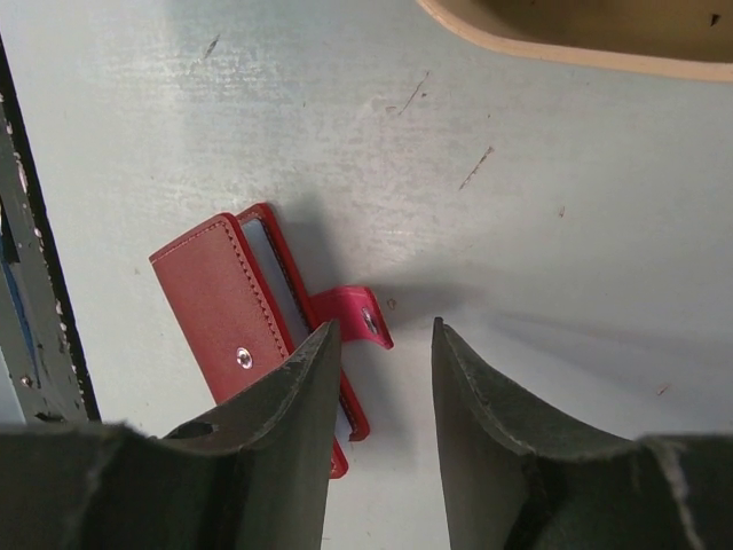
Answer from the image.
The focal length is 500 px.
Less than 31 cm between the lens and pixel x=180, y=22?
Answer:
Yes.
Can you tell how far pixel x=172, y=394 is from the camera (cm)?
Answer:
28.9
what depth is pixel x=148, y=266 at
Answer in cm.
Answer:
25.9
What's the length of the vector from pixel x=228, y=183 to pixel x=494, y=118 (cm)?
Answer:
11.5
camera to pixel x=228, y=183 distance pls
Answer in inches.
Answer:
8.0
